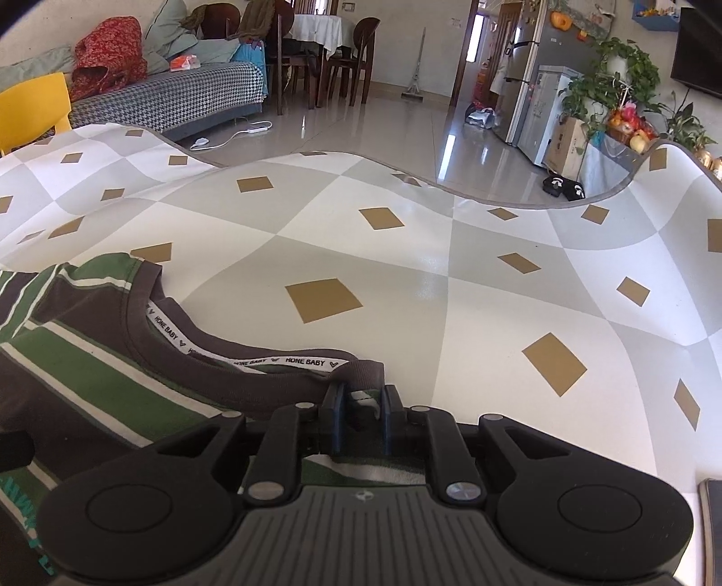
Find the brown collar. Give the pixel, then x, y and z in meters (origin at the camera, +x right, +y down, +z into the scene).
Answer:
[253, 360], at (-0.053, 0.023, 0.156)

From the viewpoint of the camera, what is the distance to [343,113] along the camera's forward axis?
2.146m

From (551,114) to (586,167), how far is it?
506mm

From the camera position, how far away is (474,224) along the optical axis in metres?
0.458

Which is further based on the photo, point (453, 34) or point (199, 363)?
point (453, 34)

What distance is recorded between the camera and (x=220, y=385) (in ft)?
0.455

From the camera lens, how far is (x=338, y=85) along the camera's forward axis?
249.8 cm

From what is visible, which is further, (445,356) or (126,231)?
(126,231)

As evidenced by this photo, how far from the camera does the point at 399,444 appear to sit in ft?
0.305

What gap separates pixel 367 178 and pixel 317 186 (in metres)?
0.092

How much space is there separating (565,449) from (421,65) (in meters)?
4.797

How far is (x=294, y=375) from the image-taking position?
14.6 cm

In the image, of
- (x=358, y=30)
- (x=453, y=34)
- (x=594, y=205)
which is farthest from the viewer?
(x=453, y=34)

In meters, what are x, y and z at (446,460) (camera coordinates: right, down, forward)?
(0.018, 0.032, 0.066)

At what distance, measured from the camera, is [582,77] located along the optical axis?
127.1 centimetres

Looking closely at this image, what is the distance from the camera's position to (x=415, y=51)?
3343mm

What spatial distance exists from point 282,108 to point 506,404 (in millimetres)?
2373

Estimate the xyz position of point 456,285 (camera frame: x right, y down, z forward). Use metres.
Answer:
(0.082, -0.025, 0.288)

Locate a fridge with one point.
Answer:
[525,72]
